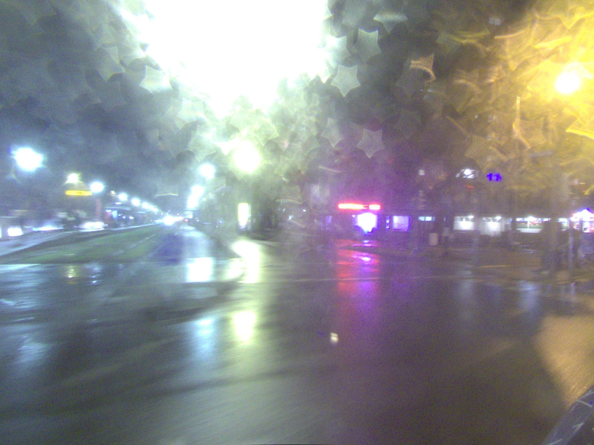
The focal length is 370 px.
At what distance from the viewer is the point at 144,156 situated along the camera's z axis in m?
6.17

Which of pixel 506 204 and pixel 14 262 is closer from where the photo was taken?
pixel 14 262

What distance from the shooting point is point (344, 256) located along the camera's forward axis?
54.9 feet

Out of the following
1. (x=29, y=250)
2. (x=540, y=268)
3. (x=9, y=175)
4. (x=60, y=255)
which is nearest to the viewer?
(x=540, y=268)

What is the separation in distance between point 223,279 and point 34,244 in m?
13.3

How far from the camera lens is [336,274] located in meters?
10.8

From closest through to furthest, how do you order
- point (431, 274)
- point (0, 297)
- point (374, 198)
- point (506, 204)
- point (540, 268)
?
1. point (0, 297)
2. point (431, 274)
3. point (540, 268)
4. point (374, 198)
5. point (506, 204)

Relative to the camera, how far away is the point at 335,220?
50409mm

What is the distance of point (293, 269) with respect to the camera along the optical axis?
1177 centimetres

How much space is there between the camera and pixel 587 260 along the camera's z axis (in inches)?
564

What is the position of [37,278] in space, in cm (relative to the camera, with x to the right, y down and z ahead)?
(-634, 132, 896)

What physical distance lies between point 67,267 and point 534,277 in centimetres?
1423

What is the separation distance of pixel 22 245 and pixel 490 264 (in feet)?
65.4

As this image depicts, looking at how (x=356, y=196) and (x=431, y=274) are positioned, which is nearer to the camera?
(x=431, y=274)

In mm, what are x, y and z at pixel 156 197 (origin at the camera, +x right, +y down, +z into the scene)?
(-2423, -426, 6324)

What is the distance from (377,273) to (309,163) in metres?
50.7

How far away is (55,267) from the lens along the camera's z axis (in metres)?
11.0

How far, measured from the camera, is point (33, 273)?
972cm

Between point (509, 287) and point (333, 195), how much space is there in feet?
139

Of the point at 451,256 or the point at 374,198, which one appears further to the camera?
the point at 374,198

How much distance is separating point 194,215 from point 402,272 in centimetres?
747

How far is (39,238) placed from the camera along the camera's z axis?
63.5 feet

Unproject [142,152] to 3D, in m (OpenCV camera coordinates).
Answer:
(-2.59, -1.13, 6.15)
